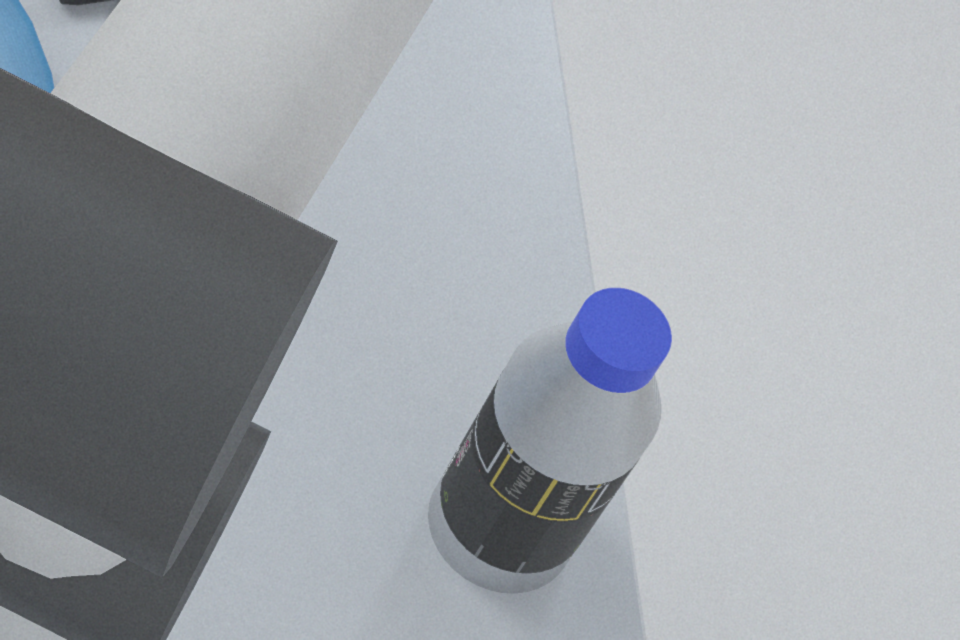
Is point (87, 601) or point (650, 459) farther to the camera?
point (650, 459)

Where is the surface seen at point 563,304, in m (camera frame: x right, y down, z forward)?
(0.030, -0.006, 0.981)

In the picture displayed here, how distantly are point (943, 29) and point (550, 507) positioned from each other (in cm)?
142.5

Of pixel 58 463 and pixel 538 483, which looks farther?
pixel 538 483

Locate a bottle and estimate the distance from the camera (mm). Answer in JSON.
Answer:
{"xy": [552, 444], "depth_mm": 836}

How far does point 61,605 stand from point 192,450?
0.682 ft

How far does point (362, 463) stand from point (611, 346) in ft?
0.449

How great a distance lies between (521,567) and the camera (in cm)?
89.3

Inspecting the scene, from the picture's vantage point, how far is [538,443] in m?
0.837

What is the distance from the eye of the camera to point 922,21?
220.5 centimetres

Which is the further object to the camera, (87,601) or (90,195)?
(87,601)

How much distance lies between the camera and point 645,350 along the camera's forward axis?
32.24 inches

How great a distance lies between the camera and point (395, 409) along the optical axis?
93.5 cm

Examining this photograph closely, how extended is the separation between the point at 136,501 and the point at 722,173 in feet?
5.286

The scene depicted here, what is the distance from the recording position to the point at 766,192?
2.055 m

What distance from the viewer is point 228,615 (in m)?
0.873

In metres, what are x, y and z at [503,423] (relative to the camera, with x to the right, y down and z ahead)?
(0.007, 0.032, 0.848)

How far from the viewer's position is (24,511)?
560mm
